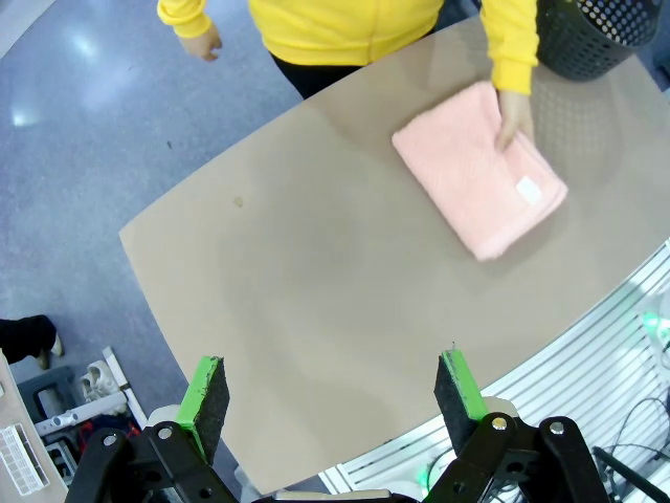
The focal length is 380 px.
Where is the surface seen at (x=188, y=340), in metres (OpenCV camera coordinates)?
(-0.271, 0.153, 0.662)

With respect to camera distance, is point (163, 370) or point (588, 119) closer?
point (588, 119)

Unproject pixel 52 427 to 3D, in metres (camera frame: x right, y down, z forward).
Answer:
(-1.106, 0.664, 1.090)

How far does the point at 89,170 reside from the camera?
5.576 feet

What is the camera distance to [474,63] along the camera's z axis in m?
0.634

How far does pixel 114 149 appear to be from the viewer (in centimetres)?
168.6

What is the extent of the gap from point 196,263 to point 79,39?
2.329 metres

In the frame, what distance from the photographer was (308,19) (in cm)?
51.8

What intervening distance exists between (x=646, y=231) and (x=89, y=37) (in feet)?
9.375

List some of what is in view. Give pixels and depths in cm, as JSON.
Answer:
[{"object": "towel", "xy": [479, 168], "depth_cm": 56.3}]

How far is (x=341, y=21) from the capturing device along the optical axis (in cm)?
52.9

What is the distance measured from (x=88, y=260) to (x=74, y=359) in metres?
0.548

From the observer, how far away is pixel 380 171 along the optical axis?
2.107 ft

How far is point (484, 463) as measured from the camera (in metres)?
0.082

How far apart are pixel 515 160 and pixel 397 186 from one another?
0.676ft

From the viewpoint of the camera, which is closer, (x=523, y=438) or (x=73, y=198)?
(x=523, y=438)

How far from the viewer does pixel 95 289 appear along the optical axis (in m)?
1.654

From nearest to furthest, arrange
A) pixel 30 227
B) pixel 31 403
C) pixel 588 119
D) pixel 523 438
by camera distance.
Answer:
pixel 523 438, pixel 588 119, pixel 31 403, pixel 30 227
